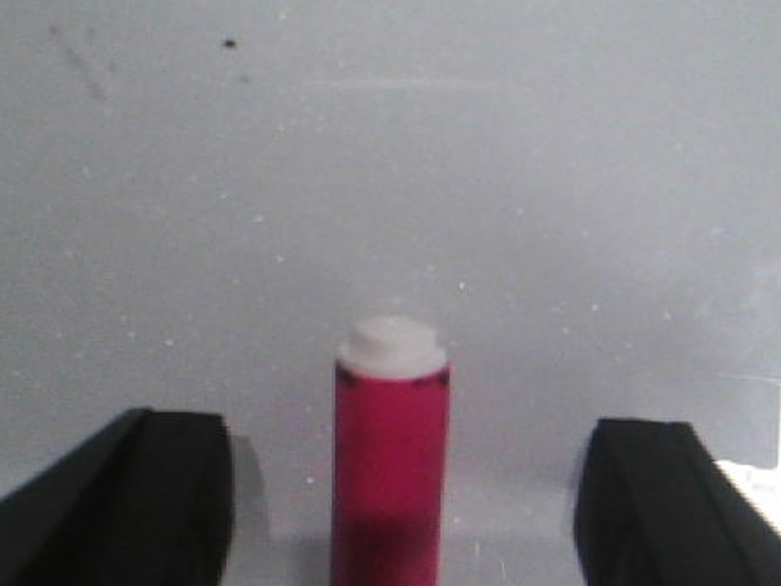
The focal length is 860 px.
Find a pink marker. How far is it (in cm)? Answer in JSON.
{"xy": [390, 372], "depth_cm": 11.7}
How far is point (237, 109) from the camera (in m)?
0.12
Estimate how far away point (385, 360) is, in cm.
11.8
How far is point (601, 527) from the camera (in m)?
0.11
